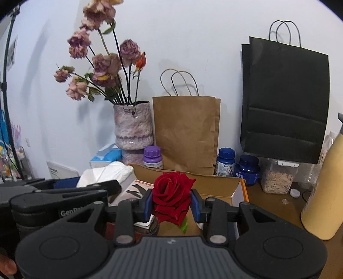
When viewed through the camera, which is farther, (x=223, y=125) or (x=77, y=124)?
(x=77, y=124)

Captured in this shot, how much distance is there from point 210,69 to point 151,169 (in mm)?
365

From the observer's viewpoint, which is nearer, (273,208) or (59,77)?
(273,208)

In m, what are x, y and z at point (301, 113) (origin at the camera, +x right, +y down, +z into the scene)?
(0.342, -0.109, 0.309)

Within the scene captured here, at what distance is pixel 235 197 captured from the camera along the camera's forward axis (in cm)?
38.2

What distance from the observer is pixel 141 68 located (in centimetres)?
30.0

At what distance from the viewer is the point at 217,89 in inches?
18.37

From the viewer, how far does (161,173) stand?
1.485 ft

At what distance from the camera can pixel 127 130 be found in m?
0.48

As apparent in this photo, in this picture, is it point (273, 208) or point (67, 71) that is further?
point (67, 71)

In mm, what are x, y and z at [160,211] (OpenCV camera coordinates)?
(-10, 45, 121)

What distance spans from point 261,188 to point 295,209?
14.2 cm

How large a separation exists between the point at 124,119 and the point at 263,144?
0.41 metres

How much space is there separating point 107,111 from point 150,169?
357 millimetres

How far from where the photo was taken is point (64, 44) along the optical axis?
1.803 feet

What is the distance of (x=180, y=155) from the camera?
1.659 ft

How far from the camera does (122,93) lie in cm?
43.4
